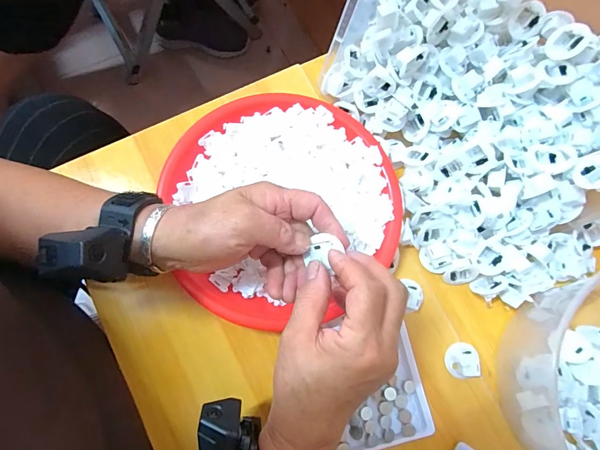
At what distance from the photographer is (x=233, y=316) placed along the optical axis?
1.076ft

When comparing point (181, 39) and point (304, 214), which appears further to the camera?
point (181, 39)

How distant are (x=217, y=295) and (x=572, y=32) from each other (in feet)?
1.330

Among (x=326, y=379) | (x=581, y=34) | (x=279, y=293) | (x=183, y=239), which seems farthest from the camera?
(x=581, y=34)

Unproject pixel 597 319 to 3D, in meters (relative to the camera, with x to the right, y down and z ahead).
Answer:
(0.298, 0.095, 0.382)

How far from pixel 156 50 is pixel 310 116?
2.379 ft

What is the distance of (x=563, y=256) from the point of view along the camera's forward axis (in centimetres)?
37.4

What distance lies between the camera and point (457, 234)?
1.225 ft

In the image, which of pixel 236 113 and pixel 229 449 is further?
pixel 236 113

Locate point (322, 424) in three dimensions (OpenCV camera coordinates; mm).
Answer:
(13, 126, 231)

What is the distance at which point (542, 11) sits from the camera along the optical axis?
0.356 metres

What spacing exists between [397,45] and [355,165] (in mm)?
120

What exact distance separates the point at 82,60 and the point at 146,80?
187 mm

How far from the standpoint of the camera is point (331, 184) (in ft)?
1.186

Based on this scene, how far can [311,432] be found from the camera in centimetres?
23.2

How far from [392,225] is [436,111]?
0.123 meters

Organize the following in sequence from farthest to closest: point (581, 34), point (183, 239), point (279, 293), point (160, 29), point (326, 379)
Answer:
point (160, 29), point (581, 34), point (279, 293), point (183, 239), point (326, 379)

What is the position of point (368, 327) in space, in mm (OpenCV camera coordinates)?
(42, 62, 223)

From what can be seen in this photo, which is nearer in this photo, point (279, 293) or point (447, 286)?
point (279, 293)

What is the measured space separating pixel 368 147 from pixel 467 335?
0.209 metres

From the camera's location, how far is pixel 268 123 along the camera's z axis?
372mm

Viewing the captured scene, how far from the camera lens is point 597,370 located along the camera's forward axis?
351mm

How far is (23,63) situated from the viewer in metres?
0.653
